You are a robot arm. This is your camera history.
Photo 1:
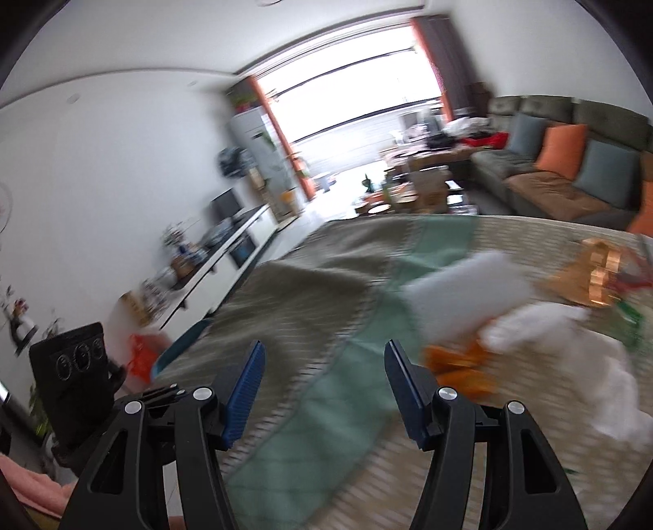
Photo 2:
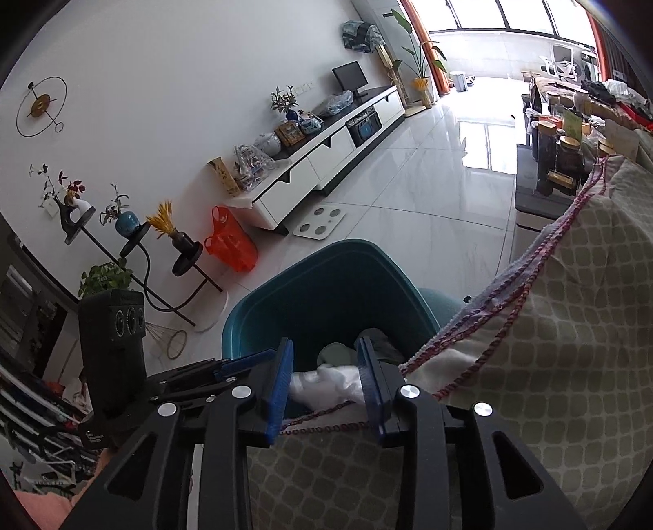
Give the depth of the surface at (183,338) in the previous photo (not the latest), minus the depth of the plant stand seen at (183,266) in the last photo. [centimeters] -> -73.7
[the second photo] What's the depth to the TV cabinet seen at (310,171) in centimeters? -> 151.2
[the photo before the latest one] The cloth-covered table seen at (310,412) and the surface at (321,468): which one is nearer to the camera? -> surface at (321,468)
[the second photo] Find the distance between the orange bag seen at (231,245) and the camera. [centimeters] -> 140.0
